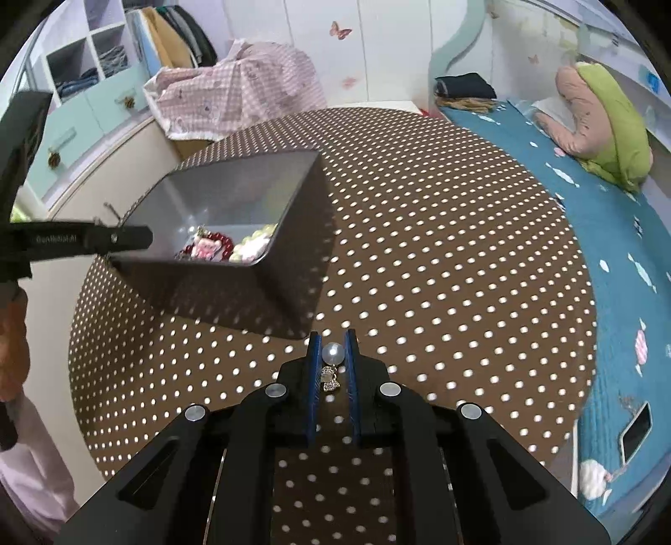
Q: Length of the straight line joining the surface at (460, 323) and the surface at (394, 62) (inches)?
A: about 64.2 inches
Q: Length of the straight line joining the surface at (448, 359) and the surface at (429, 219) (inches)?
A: about 4.3 inches
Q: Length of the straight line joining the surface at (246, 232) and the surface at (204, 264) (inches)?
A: about 4.6 inches
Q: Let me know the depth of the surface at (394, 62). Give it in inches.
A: about 42.8 inches
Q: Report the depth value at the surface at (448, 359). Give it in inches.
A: about 4.9 inches
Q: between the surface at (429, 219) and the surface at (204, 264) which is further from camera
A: the surface at (429, 219)
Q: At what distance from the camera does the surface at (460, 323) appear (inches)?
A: about 5.3 inches
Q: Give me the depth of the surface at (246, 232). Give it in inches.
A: about 8.3 inches
